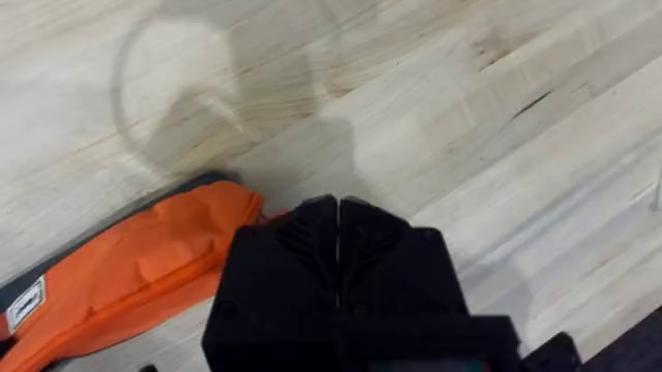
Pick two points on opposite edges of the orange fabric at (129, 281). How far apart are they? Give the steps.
True size: about 7.5 cm
Edges: (103, 232), (153, 325)
Size in the image = sqrt((153 - 103)^2 + (325 - 232)^2) = 106 px
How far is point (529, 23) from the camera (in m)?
0.362
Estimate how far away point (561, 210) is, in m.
0.420
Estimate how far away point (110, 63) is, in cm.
27.9
